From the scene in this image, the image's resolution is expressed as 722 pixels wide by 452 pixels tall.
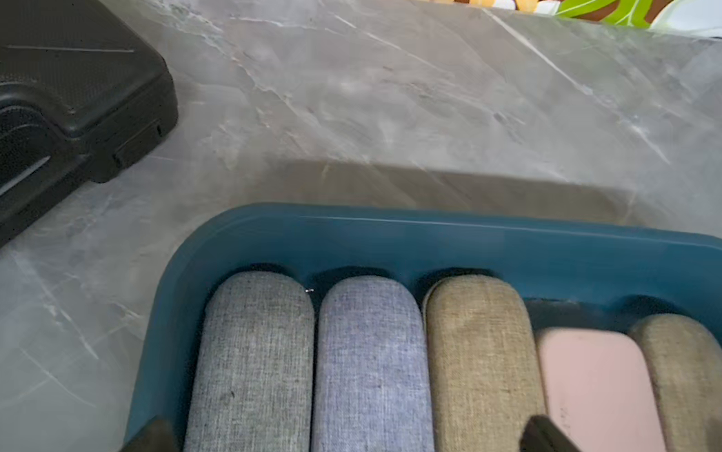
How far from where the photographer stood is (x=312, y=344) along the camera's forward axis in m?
0.255

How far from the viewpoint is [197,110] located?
1.074 ft

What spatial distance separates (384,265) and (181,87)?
195mm

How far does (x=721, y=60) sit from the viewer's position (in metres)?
0.467

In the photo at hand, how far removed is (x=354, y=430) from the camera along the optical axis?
0.773 ft

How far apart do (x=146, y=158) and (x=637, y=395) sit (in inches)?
13.01

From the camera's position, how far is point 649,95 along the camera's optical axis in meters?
0.427

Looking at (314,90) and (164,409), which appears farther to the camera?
(314,90)

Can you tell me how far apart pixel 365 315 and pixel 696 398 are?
7.70 inches

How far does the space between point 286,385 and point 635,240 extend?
21.0 cm

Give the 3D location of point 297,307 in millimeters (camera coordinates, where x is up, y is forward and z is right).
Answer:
(-41, 259, -35)

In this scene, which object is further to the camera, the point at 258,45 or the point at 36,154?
the point at 258,45

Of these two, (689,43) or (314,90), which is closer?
(314,90)

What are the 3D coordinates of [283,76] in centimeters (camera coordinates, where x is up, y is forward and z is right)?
(11.0, 35.4, -6.1)

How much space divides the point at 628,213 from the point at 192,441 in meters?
0.339

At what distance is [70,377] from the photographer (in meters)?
0.254

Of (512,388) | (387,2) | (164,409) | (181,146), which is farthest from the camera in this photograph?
(387,2)

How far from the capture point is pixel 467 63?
0.397 meters

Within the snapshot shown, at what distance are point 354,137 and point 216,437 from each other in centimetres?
20.6

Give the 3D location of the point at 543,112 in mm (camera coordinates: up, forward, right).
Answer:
(92, 393, 154)

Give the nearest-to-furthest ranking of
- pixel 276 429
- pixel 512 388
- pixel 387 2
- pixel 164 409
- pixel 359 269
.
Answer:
pixel 164 409
pixel 276 429
pixel 512 388
pixel 359 269
pixel 387 2

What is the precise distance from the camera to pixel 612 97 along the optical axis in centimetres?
41.6

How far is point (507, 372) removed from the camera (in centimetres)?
26.1
